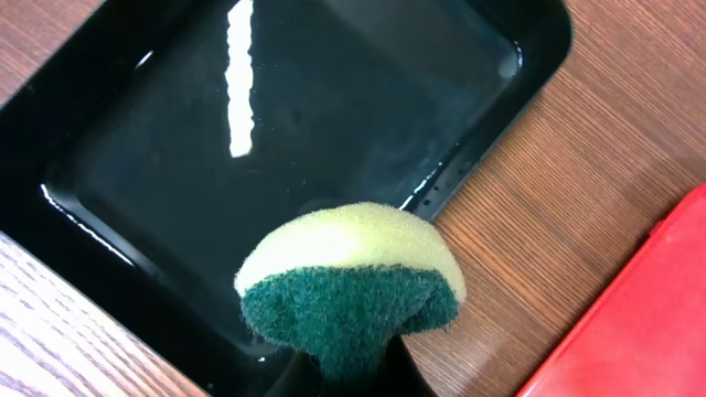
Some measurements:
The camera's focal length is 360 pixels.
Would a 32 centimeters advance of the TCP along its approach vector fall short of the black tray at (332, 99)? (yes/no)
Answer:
no
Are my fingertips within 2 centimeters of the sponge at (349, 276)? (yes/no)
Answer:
no
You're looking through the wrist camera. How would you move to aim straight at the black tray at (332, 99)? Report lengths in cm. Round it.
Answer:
1 centimeter left and 3 centimeters up
